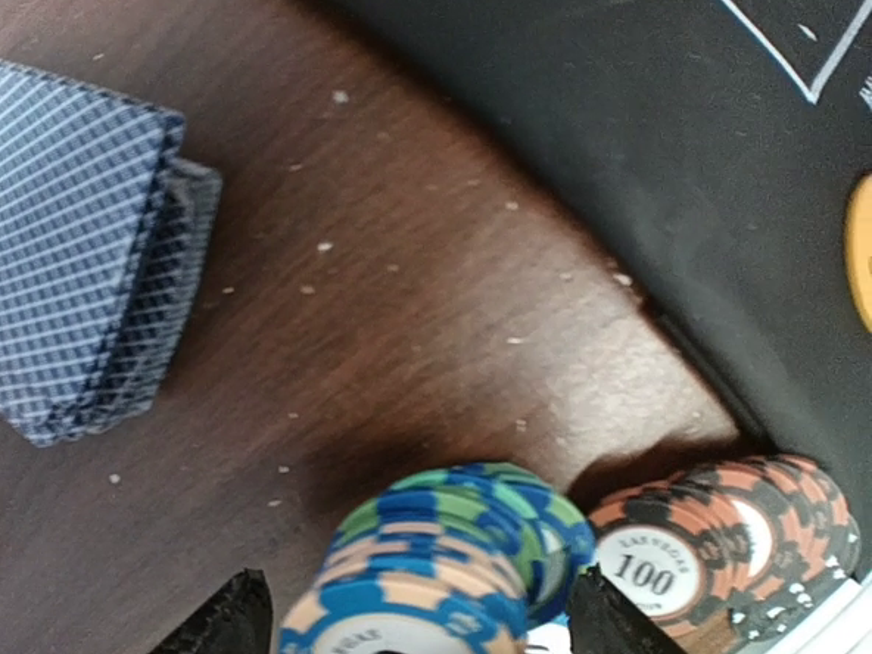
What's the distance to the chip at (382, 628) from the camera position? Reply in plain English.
In this image, the depth of the chip at (382, 628) is roughly 6.9 cm.

